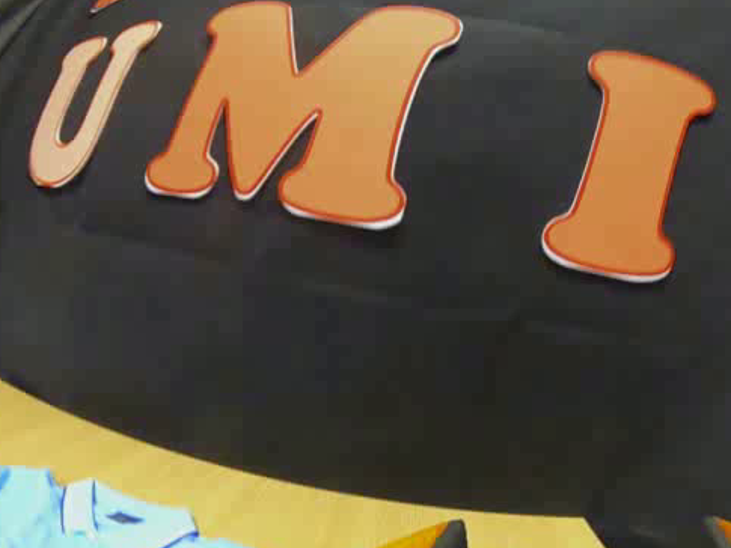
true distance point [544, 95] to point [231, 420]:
62 cm.
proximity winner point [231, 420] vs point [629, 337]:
Point [629, 337].
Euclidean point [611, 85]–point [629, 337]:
35 cm.
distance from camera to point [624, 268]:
47 cm.
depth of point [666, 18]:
46 cm.
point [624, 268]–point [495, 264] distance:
15 cm.
